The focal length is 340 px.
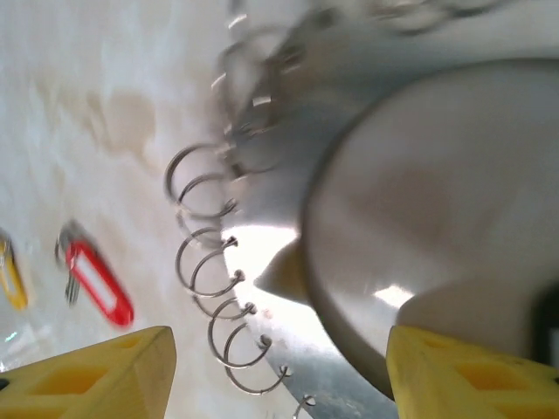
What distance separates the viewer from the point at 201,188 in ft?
0.384

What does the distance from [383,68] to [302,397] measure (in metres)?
0.107

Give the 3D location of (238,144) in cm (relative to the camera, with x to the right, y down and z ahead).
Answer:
(-1.2, -2.1, 10.4)

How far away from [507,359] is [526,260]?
0.021m

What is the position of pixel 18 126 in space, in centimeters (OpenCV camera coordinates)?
(-12.9, -4.3, 16.8)

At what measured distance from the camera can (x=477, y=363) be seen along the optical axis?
2.76 inches

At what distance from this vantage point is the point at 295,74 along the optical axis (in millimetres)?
89

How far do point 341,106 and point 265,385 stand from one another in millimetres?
103

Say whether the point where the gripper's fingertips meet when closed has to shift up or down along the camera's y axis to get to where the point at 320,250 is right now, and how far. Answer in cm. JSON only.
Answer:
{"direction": "up", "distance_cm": 2.5}

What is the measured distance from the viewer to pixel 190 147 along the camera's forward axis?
0.375 ft

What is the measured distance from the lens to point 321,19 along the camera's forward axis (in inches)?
3.22

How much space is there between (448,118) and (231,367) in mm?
115

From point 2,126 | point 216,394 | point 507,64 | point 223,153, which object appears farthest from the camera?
point 2,126

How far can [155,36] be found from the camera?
109 millimetres

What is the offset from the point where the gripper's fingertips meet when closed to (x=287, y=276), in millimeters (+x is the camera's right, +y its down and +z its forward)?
(2, -15, 15)

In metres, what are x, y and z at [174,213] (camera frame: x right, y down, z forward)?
(-0.039, 0.000, 0.128)

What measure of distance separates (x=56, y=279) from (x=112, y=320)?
52 millimetres

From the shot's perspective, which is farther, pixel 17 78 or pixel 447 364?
pixel 17 78

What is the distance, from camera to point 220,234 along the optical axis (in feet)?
0.388

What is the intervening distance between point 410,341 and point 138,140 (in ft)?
0.363

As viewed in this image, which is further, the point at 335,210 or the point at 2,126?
the point at 2,126

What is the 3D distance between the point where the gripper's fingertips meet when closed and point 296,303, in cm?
1.8

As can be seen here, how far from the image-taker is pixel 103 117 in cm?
13.3

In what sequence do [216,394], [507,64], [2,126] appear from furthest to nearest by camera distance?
[2,126] → [216,394] → [507,64]

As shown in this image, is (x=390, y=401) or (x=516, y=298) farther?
(x=390, y=401)

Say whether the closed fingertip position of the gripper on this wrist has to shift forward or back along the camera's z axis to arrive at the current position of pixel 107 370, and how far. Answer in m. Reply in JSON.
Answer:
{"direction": "back", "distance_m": 0.025}

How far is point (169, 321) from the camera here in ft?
0.489
